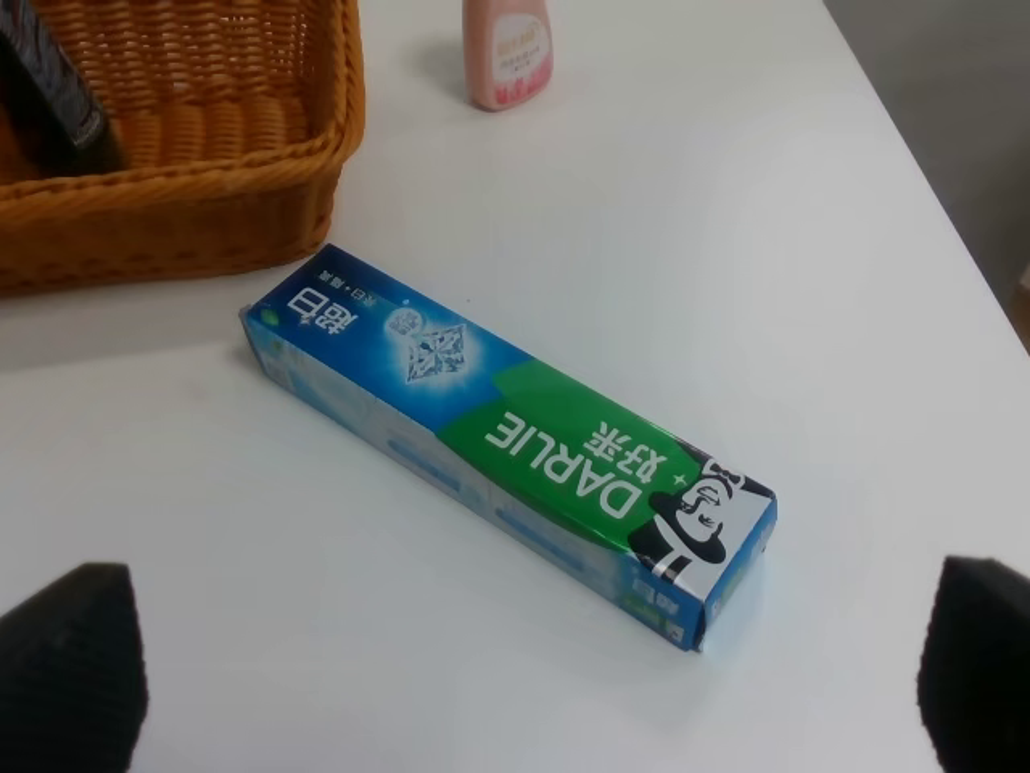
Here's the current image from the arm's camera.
Q: the blue-and-green DARLIE toothpaste box how wide
(Unit: inches)
A: roughly 2.7 inches
Q: What's the overall length of the blue-and-green DARLIE toothpaste box in inches?
A: roughly 9.2 inches
Q: Farther one, the dark bottle located at 61,128 or the blue-and-green DARLIE toothpaste box?
A: the dark bottle
Q: Please report the distance between the lens and the basket. (Unit: inches)
A: roughly 22.1 inches
